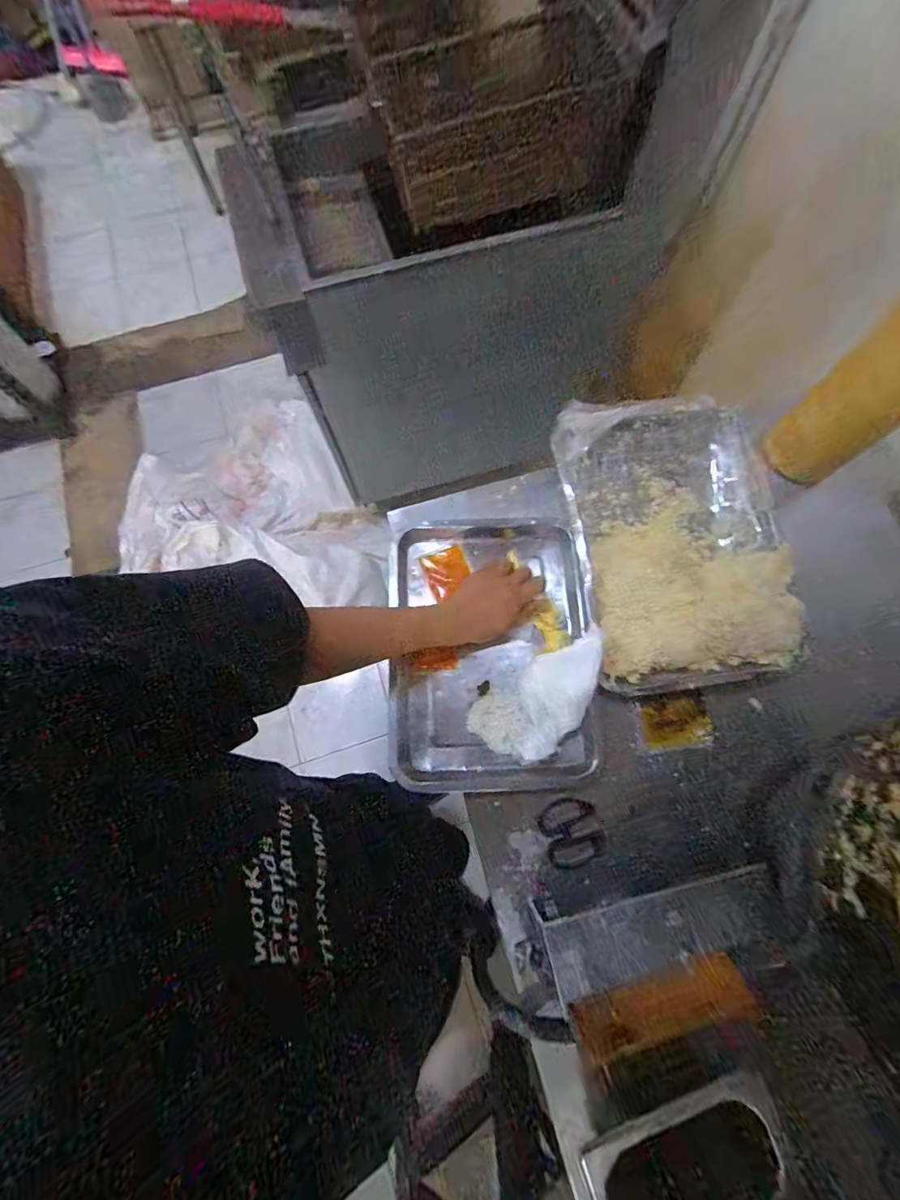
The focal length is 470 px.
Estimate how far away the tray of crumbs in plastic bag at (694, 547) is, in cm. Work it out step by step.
Opposite edges: (650, 400), (712, 685)
Physical size ≈ 39.4 cm
Size in pixels = √((712 - 650)² + (685 - 400)²) = 292 px
Distance from the camera = focal length × physical size / size in pixels = 470 × 39.4 / 292 = 63.4 cm
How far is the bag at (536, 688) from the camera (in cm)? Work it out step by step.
Opposite edges: (602, 634), (491, 749)
Physical size ≈ 19.7 cm
Size in pixels = √((602 - 491)² + (749 - 634)²) = 160 px
Distance from the camera = focal length × physical size / size in pixels = 470 × 19.7 / 160 = 57.9 cm
